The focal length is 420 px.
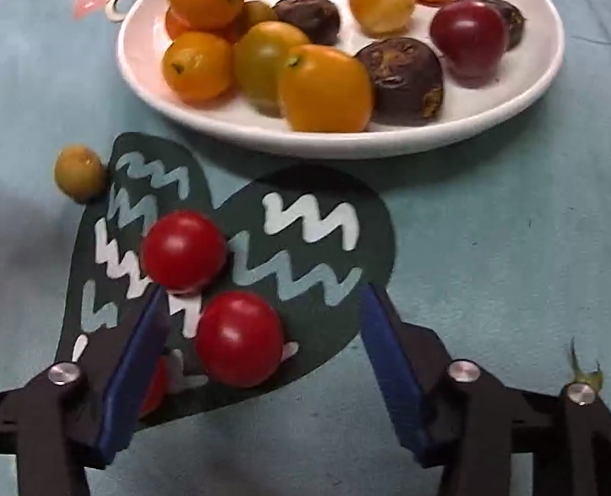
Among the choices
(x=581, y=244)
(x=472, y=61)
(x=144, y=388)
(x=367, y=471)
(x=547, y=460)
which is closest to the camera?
(x=547, y=460)

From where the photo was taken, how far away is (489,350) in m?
0.132

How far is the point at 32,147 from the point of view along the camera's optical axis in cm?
20.5

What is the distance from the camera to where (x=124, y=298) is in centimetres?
15.7

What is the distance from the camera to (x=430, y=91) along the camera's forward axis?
0.530 ft

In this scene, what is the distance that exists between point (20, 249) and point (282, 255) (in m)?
0.129

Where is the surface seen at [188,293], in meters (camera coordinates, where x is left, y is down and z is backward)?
(0.042, 0.017, -0.149)

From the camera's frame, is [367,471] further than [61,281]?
No

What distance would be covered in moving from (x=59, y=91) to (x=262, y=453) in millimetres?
246

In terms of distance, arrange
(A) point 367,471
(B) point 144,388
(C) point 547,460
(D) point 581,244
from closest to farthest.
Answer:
1. (C) point 547,460
2. (B) point 144,388
3. (A) point 367,471
4. (D) point 581,244

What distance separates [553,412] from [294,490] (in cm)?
8.1

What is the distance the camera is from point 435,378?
0.081 metres

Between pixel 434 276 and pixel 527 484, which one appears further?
pixel 434 276

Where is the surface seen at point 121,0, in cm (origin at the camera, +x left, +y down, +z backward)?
(15.3, -20.5, -28.4)

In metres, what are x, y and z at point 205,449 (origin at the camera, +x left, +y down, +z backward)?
(0.031, 0.069, -0.126)

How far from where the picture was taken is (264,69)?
16.7cm

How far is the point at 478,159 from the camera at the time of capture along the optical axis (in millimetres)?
174

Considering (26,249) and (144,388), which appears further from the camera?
(26,249)

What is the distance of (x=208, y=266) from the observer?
144mm

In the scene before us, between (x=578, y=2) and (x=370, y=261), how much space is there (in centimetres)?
28.2

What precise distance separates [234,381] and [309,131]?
92 millimetres

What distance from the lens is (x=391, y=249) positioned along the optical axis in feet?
0.515

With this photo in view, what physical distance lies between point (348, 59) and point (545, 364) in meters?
0.129
